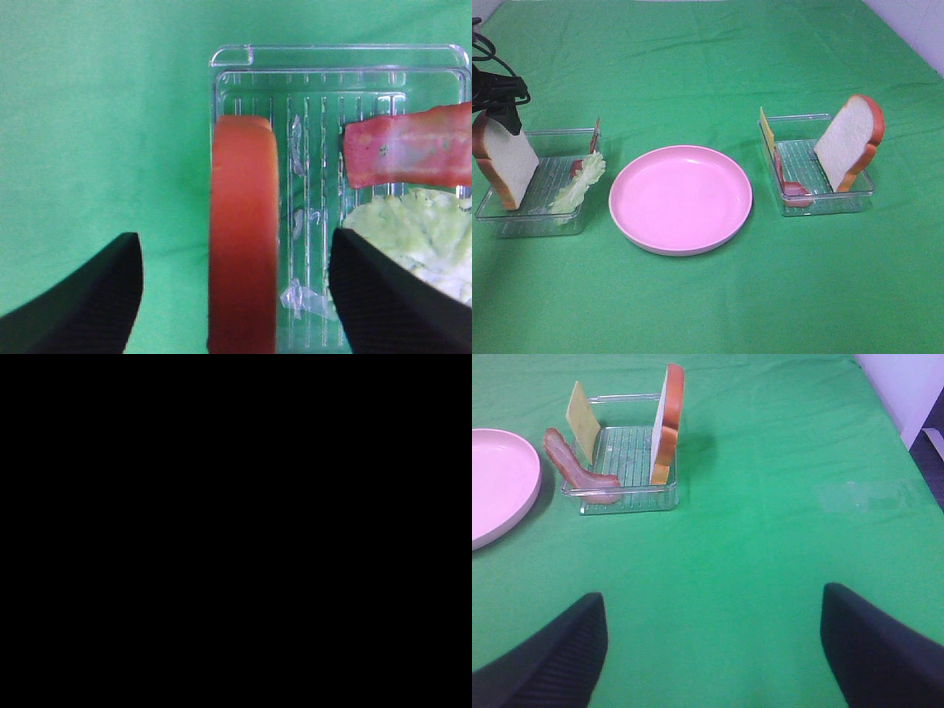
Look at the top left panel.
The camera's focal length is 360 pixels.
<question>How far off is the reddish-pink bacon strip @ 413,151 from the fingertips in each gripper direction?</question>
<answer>right 4.2 in, up 0.0 in and forward 4.0 in</answer>
